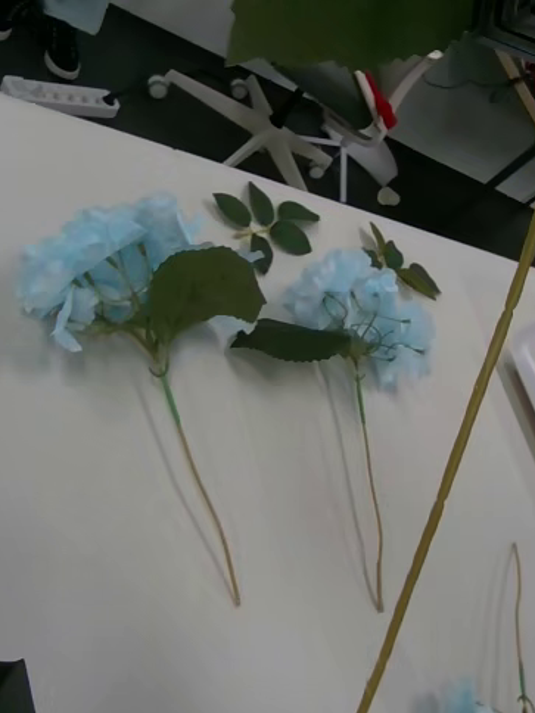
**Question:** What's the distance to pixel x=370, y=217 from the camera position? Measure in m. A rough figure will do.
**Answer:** About 0.76 m from the camera.

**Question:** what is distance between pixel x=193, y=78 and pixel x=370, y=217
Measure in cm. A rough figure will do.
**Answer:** My estimate is 156 cm.

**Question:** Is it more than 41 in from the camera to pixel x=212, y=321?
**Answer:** no

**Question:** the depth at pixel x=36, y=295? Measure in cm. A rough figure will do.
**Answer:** Pixel x=36, y=295 sits about 36 cm away.

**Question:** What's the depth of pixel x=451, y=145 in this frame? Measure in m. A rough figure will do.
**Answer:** It's roughly 2.93 m from the lens.

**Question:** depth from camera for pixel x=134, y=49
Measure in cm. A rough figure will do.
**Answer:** Approximately 193 cm.

